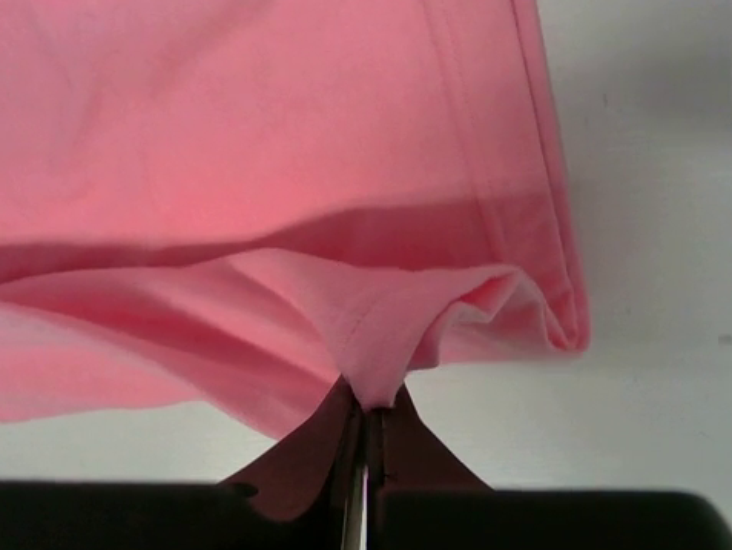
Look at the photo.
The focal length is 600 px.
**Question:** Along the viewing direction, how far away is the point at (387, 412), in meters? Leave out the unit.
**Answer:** 0.107

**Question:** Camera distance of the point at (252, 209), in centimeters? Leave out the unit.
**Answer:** 21.6

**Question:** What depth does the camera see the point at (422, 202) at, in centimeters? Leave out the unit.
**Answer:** 19.8

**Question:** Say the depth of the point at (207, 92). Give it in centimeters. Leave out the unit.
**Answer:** 19.7

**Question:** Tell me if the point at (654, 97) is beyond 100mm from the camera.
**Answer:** yes

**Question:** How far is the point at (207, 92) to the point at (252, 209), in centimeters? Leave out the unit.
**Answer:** 4.1

